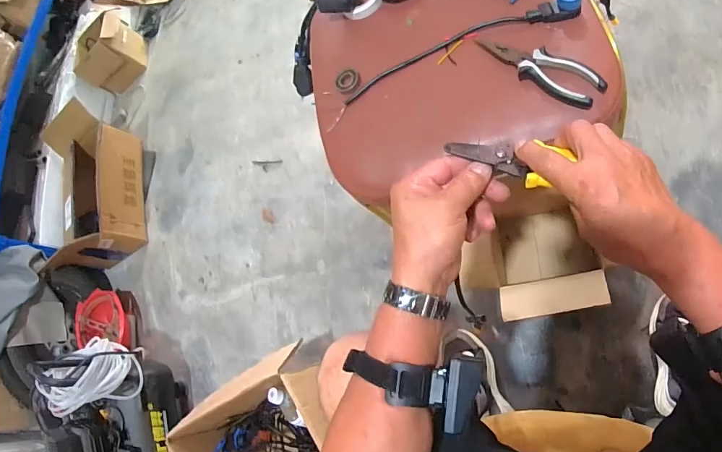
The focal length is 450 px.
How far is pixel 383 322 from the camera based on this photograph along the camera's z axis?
36.2 centimetres

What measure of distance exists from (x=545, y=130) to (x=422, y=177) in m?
0.168

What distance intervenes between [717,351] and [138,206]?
1.522 m

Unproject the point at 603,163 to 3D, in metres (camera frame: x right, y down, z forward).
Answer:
(0.179, -0.047, 0.293)

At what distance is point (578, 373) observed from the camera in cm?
76.8

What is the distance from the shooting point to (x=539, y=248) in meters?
0.839

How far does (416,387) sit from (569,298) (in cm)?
49.3

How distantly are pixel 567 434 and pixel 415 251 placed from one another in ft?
1.321

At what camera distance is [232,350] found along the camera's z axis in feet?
3.683

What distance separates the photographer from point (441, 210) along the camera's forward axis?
35.1cm

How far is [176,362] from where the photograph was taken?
1.240 m

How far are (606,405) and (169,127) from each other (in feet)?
4.887

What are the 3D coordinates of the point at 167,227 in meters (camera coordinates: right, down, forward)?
(-0.630, 0.006, 1.333)

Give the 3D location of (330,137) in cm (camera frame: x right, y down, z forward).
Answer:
(-4.1, -11.2, 56.4)

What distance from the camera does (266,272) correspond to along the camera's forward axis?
113.0cm

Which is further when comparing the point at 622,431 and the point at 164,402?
the point at 164,402

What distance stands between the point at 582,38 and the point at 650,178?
0.814 feet

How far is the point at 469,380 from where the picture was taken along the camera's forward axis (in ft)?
1.163

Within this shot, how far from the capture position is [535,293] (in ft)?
2.518
